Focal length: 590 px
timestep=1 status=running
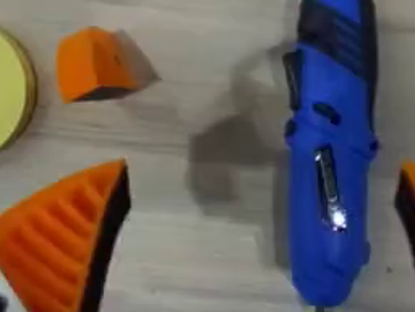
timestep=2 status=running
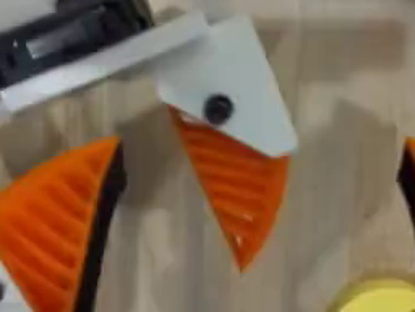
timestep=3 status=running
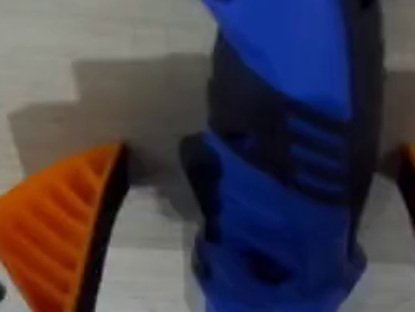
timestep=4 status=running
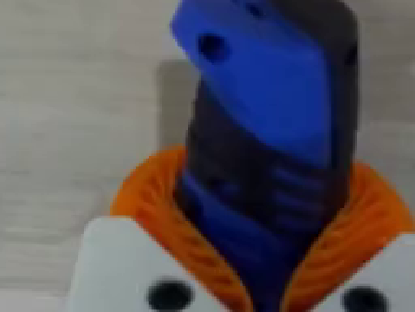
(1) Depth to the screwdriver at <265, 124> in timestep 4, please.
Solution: around 14.3 centimeters
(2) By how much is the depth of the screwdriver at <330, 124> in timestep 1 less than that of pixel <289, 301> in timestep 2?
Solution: 8.4 centimeters
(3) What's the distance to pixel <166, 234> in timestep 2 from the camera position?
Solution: around 41.3 centimeters
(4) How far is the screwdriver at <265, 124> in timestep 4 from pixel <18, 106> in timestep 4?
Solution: around 11.3 centimeters
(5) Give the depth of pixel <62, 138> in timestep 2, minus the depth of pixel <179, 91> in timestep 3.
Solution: 21.0 centimeters
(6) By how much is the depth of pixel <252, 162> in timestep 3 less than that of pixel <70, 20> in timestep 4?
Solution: 3.0 centimeters
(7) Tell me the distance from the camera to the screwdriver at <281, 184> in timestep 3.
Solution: around 16.3 centimeters
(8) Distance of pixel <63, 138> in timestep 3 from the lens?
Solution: around 20.4 centimeters
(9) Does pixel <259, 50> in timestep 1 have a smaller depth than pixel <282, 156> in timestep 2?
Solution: no
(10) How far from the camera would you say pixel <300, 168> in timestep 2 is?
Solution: around 39.9 centimeters
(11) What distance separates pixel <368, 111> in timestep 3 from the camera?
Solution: around 17.9 centimeters
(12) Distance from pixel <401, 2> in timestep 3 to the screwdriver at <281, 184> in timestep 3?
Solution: around 6.5 centimeters
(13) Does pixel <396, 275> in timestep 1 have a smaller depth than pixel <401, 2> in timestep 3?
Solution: no
